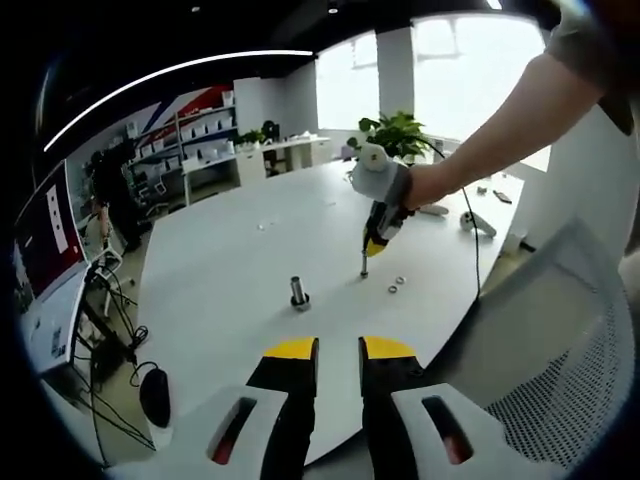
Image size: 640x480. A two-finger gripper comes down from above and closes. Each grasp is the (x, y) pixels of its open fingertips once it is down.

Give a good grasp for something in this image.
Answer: [[284, 289], [312, 295]]

